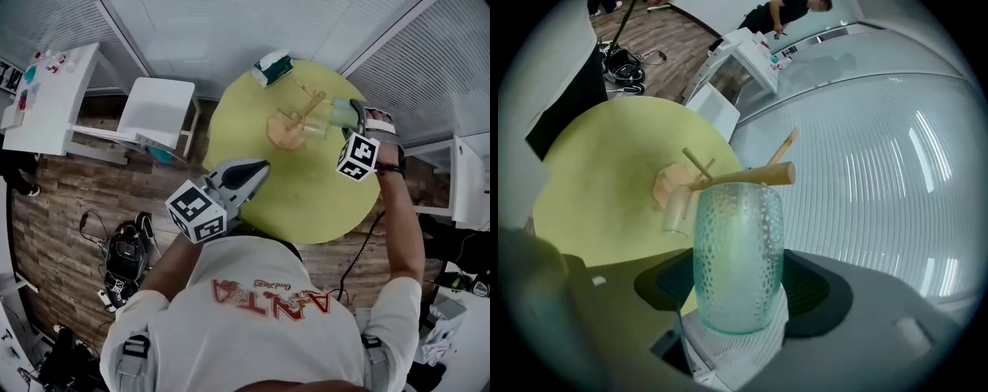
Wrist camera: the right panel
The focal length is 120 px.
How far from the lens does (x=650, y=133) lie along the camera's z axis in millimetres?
265

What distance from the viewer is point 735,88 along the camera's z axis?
1462 millimetres

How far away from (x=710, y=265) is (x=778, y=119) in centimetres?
90.6

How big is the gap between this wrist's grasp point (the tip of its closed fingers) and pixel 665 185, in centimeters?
29.3

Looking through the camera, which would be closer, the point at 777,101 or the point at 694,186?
the point at 694,186

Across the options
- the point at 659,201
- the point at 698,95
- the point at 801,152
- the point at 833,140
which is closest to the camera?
the point at 659,201

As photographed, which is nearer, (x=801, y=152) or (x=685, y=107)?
(x=685, y=107)

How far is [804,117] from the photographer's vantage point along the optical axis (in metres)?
0.569

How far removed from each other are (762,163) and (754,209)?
67.0cm

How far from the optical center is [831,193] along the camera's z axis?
1.255ft

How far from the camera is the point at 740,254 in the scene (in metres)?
0.065

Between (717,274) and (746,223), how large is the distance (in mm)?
38

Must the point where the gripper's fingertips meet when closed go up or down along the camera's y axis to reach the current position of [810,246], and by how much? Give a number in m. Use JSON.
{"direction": "down", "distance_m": 0.153}

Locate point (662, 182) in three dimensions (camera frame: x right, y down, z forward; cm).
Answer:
(-22.3, -3.2, 29.2)

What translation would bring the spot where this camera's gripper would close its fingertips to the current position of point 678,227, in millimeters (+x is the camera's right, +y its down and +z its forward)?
(-112, 12, 93)

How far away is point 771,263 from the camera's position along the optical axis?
0.224ft

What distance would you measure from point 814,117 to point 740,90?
4.894 feet

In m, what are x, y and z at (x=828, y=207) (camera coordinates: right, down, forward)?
(0.337, 0.054, 0.376)

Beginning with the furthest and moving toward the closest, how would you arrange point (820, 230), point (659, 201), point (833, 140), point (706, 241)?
point (833, 140) → point (820, 230) → point (659, 201) → point (706, 241)

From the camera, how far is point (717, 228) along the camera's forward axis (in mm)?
67

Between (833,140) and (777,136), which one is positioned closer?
(833,140)

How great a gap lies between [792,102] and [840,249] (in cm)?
92.3

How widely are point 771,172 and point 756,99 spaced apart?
1.157 meters

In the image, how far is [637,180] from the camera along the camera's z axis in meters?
0.247

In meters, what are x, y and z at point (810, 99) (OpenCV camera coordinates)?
(0.450, -0.601, 0.552)

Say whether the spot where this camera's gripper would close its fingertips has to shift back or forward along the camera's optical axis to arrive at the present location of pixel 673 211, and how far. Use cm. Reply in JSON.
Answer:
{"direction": "forward", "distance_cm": 10.3}

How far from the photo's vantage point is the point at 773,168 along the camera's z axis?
0.107 m
